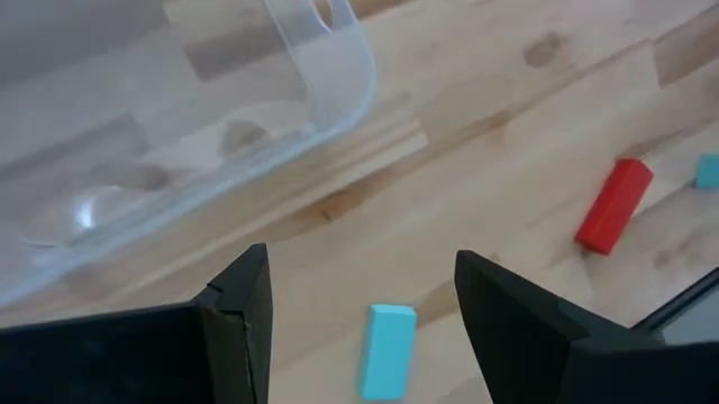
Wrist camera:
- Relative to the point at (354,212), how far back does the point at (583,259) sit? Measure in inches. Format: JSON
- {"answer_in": 2.3}
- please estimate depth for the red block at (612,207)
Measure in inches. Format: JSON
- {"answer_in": 10.8}
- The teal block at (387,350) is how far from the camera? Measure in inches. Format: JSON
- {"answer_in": 9.5}
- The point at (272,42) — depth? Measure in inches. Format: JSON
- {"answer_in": 8.1}
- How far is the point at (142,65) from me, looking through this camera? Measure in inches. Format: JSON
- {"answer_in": 7.4}
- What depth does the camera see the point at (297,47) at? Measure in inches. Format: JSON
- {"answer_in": 8.2}
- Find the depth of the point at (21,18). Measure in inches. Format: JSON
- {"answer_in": 6.8}
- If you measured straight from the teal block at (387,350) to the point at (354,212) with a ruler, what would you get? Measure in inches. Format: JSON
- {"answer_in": 3.7}
